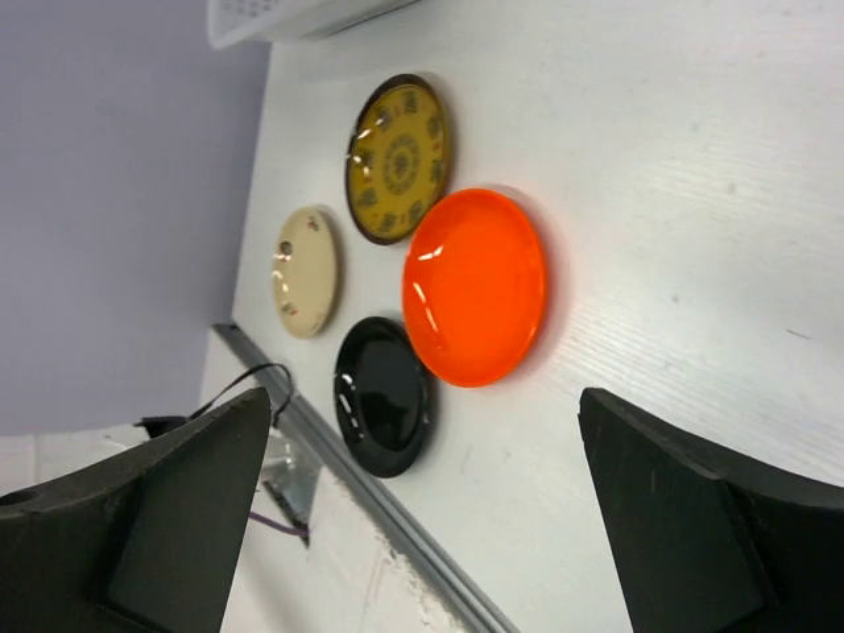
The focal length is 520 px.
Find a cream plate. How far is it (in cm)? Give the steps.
Location: (306, 249)
Opposite edges: (304, 209), (304, 338)
Size in the image = 338 - 209 = 129 px
True size: about 14.9 cm
Distance from the camera = focal length * true size / size in the image = 520 * 14.9 / 129 = 60.1 cm
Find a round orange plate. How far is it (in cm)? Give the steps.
Location: (472, 286)
Opposite edges: (474, 190), (474, 385)
Size in the image = 385 - 190 = 195 px
True size: about 14.5 cm
Distance from the camera = focal length * true size / size in the image = 520 * 14.5 / 195 = 38.7 cm
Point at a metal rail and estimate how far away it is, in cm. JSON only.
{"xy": [409, 537], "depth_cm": 47.2}
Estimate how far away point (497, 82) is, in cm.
38.8
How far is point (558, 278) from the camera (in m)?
0.348
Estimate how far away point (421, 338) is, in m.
0.434
